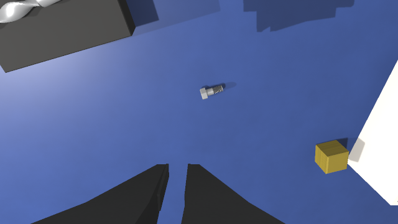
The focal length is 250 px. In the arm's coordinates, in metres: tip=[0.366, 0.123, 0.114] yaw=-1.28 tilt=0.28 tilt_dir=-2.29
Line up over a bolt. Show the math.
Bolt: at (210, 91)
Going straight down, the gripper lands at: (165, 55)
Offset right in the image ~ 0.050 m
Offset up in the image ~ -0.043 m
Image right, in the arm's axes = (cos(yaw), sin(yaw)) = (cos(-1.28), sin(-1.28)) = (0.287, -0.958)
Image up, in the arm's axes = (-sin(yaw), cos(yaw)) = (0.958, 0.287)
Move = offset right * image right + offset up * image up = 0.050 * (0.287, -0.958) + (-0.043) * (0.958, 0.287) = (-0.027, -0.060) m
Goal = tip + move = (0.366, 0.123) + (-0.027, -0.060) = (0.339, 0.063) m
Length of the move = sqrt((-0.027)**2 + (-0.060)**2) = 0.066 m
Already lined up (within 0.02 m)? 0.066 >= 0.02, so no
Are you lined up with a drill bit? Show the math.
Drill bit: at (20, 9)
Going straight down, the gripper lands at: (165, 55)
Offset right in the image ~ -0.107 m
Offset up in the image ~ 0.055 m
Image right, in the arm's axes = (cos(yaw), sin(yaw)) = (cos(-1.28), sin(-1.28)) = (0.287, -0.958)
Image up, in the arm's axes = (-sin(yaw), cos(yaw)) = (0.958, 0.287)
Move = offset right * image right + offset up * image up = -0.107 * (0.287, -0.958) + 0.055 * (0.958, 0.287) = (0.022, 0.118) m
Goal = tip + move = (0.366, 0.123) + (0.022, 0.118) = (0.388, 0.241) m
Length of the move = sqrt(0.022**2 + 0.118**2) = 0.120 m
Lined up (within 0.02 m)? 0.120 >= 0.02, so no
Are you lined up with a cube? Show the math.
Cube: at (331, 156)
Going straight down, the gripper lands at: (165, 55)
Offset right in the image ~ 0.215 m
Offset up in the image ~ -0.140 m
Image right, in the arm's axes = (cos(yaw), sin(yaw)) = (cos(-1.28), sin(-1.28)) = (0.287, -0.958)
Image up, in the arm's axes = (-sin(yaw), cos(yaw)) = (0.958, 0.287)
Move = offset right * image right + offset up * image up = 0.215 * (0.287, -0.958) + (-0.140) * (0.958, 0.287) = (-0.072, -0.246) m
Goal = tip + move = (0.366, 0.123) + (-0.072, -0.246) = (0.294, -0.123) m
Length of the move = sqrt((-0.072)**2 + (-0.246)**2) = 0.256 m
Lined up (within 0.02 m)? 0.256 >= 0.02, so no
